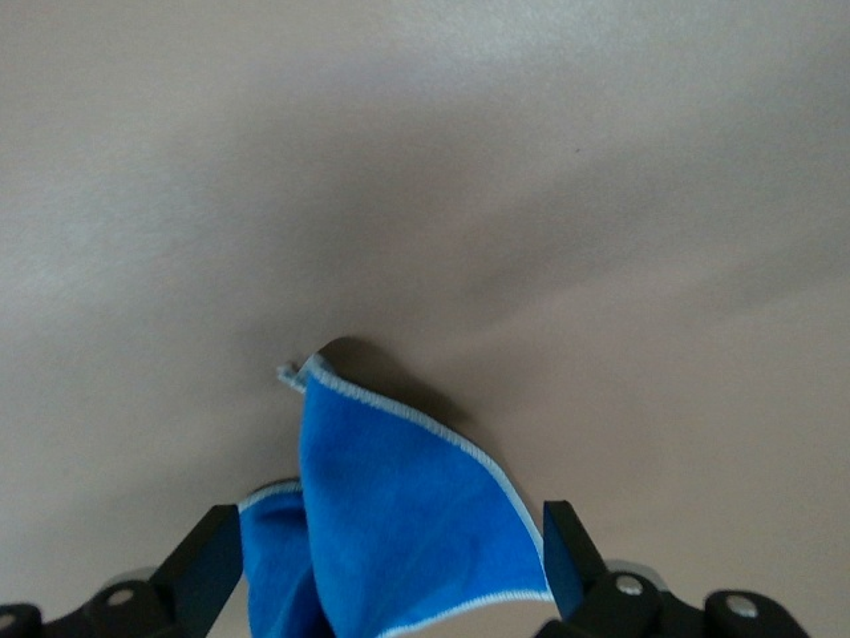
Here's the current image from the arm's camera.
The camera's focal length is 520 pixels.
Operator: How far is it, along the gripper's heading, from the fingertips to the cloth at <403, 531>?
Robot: Approx. 6.1cm.
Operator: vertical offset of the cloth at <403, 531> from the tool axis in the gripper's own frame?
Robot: 4.1cm down.
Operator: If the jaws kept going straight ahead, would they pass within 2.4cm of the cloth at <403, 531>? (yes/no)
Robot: No.
